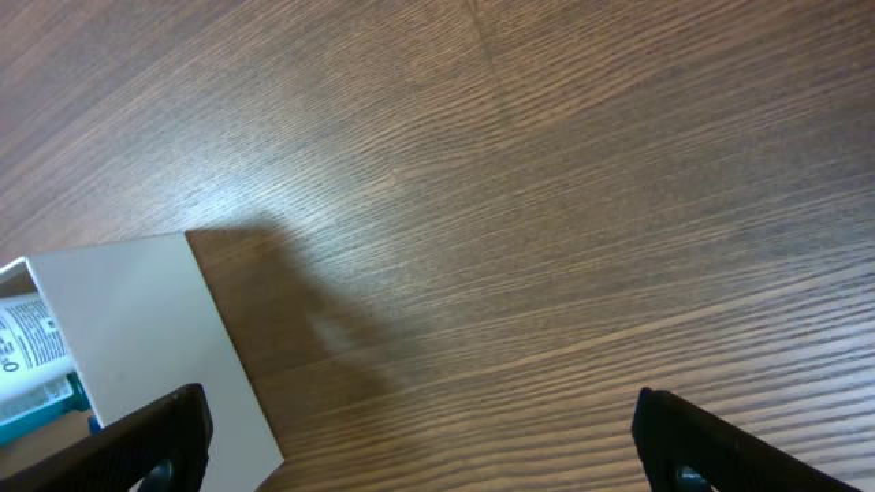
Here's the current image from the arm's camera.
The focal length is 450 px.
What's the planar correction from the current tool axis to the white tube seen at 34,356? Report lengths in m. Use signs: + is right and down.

[-0.219, 0.085]

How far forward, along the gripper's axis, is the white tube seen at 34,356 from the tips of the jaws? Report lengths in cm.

12.1

